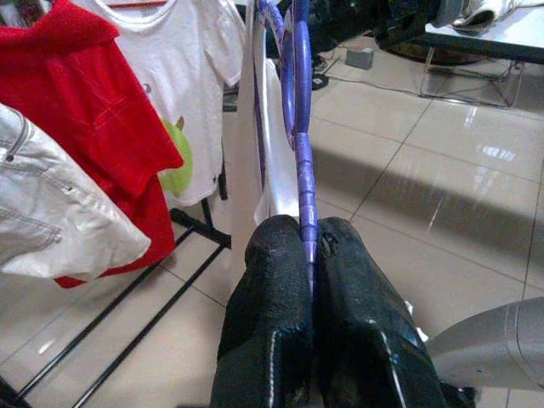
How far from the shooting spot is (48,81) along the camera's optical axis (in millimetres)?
531

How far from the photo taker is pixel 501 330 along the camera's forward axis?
42.0cm

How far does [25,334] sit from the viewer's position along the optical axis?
3.224 ft

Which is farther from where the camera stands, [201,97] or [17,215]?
[201,97]

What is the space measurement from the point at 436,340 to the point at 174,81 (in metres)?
0.741

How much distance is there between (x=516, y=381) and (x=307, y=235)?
0.477m

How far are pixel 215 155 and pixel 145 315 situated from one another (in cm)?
50.9

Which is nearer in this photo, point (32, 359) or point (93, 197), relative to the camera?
point (93, 197)

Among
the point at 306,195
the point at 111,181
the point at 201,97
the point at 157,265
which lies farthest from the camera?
the point at 157,265

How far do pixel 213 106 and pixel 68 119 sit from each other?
406 mm

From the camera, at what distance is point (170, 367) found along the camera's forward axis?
889mm

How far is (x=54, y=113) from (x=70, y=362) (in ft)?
2.306

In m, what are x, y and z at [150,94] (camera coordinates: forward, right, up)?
(0.781, -0.284, 0.249)

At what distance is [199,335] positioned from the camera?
945 mm

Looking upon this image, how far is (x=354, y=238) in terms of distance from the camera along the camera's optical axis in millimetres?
81

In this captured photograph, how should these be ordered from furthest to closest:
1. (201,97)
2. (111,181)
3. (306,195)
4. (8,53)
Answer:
(201,97) > (111,181) > (8,53) > (306,195)

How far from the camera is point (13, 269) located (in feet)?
1.934

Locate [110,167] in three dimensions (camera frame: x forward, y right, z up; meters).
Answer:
(0.629, -0.303, 0.069)

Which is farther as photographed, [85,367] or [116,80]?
[85,367]

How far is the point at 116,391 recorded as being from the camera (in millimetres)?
860

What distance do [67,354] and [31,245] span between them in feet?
1.710

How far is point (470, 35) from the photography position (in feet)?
2.048

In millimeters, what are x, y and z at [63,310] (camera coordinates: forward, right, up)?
(1033, -639, -319)
